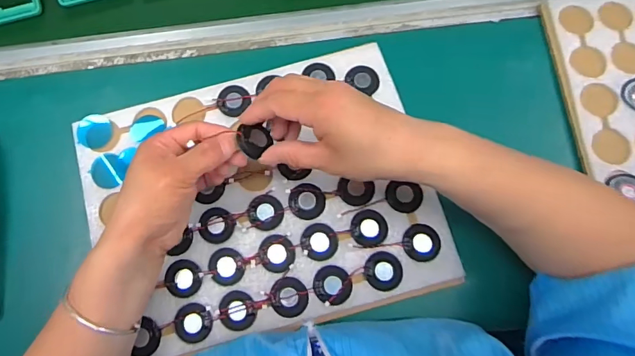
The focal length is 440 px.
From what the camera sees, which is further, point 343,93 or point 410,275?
point 410,275

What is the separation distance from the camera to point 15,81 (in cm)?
43.2

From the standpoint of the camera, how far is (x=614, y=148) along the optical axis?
471 mm

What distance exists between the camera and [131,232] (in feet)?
0.963

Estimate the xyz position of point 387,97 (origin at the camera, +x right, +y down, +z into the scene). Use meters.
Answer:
(0.067, -0.082, 0.451)

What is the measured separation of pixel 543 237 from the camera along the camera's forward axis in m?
0.335

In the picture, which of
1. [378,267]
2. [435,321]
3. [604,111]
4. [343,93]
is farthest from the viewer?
[604,111]

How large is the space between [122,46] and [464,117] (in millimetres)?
376

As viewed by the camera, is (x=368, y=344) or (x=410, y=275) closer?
(x=368, y=344)

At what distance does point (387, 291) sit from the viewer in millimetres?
418

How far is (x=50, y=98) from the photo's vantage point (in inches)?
17.15

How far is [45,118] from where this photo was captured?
0.431 meters

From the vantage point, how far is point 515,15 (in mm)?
504

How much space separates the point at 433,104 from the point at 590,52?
6.48 inches

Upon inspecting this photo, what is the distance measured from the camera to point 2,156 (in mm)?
417

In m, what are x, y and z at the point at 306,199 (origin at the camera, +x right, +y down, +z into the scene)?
(-0.013, 0.020, 0.424)

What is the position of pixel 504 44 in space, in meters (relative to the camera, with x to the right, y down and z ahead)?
(0.196, -0.144, 0.498)

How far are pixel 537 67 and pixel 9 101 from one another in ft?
1.840

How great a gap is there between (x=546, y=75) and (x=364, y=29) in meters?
0.193

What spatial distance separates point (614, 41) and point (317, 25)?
11.93 inches

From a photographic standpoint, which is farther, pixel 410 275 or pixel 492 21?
pixel 492 21

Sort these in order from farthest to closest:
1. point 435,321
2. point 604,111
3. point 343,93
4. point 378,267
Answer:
point 604,111, point 378,267, point 435,321, point 343,93

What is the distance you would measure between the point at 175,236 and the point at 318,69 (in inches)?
8.95
